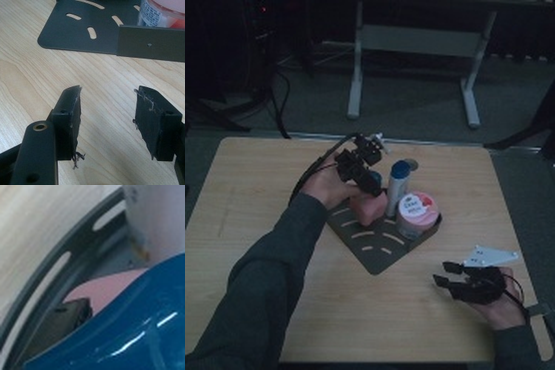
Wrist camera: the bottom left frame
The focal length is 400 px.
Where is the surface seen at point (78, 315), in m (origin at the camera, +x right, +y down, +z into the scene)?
(-0.003, 0.010, 0.104)

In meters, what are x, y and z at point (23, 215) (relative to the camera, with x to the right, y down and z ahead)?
(-0.045, -0.041, 0.282)

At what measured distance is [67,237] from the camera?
23.1cm

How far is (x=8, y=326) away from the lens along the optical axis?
0.732 feet

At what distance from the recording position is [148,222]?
0.158 metres

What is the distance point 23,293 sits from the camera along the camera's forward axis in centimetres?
22.5

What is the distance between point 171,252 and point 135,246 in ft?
0.073

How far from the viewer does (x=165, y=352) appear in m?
0.070

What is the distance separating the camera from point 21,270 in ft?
0.889

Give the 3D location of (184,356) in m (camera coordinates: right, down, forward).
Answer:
(0.016, 0.014, 0.069)

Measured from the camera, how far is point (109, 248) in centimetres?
26.5

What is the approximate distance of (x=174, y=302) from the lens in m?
0.073

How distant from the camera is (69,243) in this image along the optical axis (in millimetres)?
236
